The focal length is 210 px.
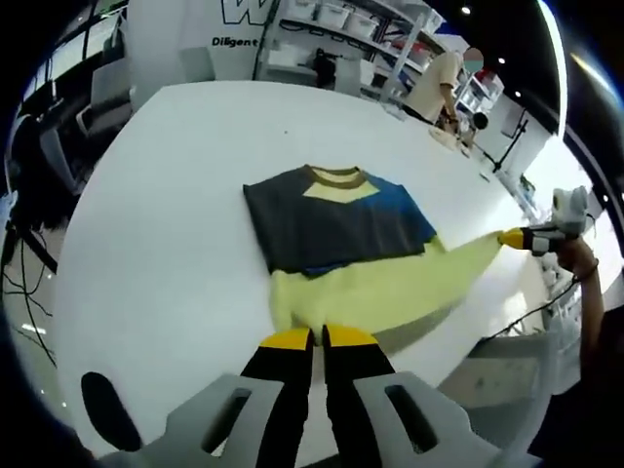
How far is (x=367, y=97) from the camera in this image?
5.752ft

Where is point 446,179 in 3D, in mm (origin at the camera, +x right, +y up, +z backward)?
(462, 194, -622)

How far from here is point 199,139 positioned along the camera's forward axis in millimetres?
365

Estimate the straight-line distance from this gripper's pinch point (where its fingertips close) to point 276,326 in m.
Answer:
0.105

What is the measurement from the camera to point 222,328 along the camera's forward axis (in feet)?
0.615

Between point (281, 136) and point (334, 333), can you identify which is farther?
point (281, 136)

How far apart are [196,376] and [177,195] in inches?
10.12

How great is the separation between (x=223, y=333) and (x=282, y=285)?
0.089m

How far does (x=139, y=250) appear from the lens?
19.9 centimetres

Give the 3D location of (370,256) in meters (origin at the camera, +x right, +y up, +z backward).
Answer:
(0.077, -0.033, -0.295)

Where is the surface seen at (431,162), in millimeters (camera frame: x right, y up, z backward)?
(438, 275, -676)

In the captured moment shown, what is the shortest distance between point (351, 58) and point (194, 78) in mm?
2051

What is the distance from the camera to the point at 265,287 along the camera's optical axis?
23.1 centimetres

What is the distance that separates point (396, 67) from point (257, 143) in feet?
8.170

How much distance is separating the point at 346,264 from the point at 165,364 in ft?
0.847

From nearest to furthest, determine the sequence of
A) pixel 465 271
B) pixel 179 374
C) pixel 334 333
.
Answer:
pixel 334 333 < pixel 179 374 < pixel 465 271

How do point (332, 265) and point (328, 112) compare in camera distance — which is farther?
point (328, 112)

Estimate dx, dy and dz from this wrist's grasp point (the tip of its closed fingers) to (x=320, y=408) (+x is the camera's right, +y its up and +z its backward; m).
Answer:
(0.006, -0.132, -0.036)

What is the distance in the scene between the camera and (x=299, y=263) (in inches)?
9.95

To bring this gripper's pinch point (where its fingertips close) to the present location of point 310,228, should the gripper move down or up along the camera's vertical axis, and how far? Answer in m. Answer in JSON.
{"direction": "up", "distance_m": 0.058}

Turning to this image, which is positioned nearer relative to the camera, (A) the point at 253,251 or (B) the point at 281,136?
(A) the point at 253,251

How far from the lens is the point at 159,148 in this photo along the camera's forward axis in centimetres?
31.8

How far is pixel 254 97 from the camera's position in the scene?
596mm

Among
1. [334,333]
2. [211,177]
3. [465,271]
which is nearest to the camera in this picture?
[334,333]

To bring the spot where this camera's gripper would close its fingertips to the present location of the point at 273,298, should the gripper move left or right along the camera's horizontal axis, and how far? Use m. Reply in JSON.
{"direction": "left", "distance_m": 0.047}

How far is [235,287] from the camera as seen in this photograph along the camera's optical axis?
0.721 ft

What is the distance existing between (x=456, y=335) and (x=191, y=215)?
0.453m
